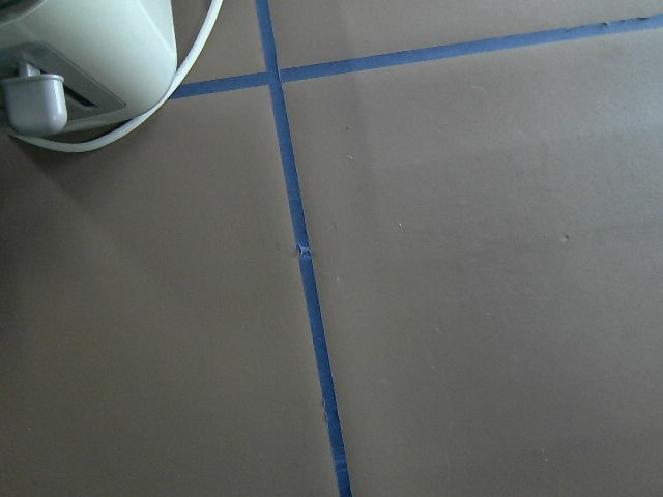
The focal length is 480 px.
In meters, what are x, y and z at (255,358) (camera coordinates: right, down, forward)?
(-0.058, 0.082, 0.367)

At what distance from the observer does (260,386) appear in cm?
36.7

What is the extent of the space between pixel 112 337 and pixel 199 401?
8.1 cm

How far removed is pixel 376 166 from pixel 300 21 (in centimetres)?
12.3

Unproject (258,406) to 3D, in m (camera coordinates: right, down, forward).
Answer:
(-0.056, 0.118, 0.367)

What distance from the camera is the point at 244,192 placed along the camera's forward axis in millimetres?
364

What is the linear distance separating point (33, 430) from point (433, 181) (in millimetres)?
354

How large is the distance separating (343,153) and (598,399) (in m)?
0.281

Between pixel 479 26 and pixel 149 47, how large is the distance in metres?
0.244

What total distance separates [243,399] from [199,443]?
0.047m

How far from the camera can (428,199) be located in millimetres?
373

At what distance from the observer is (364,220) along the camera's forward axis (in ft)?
1.214

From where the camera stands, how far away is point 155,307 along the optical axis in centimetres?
36.1

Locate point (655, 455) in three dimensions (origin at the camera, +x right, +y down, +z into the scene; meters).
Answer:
(0.262, 0.166, 0.388)

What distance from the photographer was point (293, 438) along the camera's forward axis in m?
0.369

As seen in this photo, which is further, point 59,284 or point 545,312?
point 545,312

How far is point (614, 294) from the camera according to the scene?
0.383 metres

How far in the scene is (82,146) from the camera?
34.9 centimetres

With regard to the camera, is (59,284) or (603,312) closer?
(59,284)

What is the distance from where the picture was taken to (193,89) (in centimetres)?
36.1
